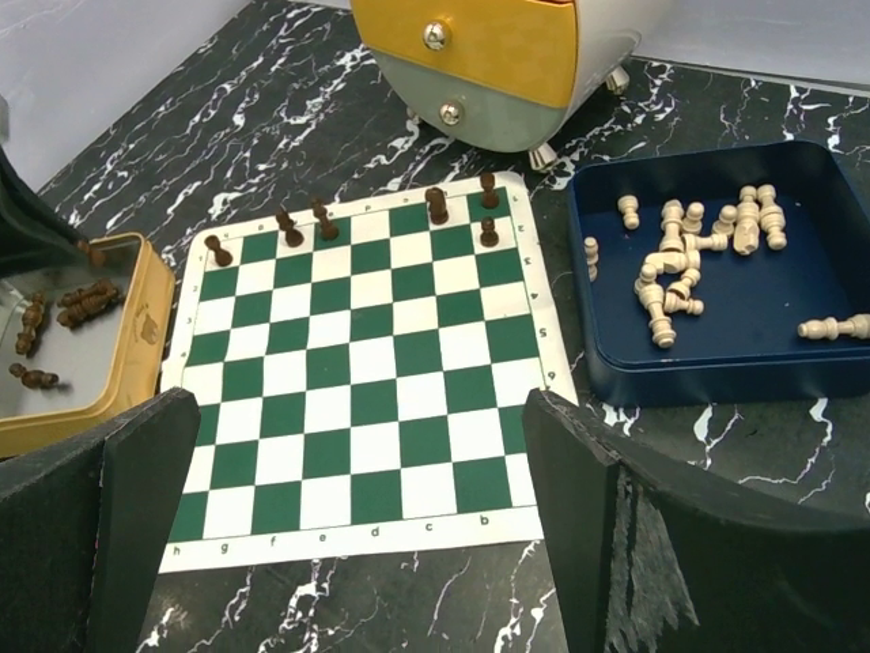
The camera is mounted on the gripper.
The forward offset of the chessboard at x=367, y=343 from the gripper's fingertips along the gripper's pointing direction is 22.2 centimeters.
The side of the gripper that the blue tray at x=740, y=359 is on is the right.
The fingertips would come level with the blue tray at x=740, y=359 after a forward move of 13.0 centimeters.
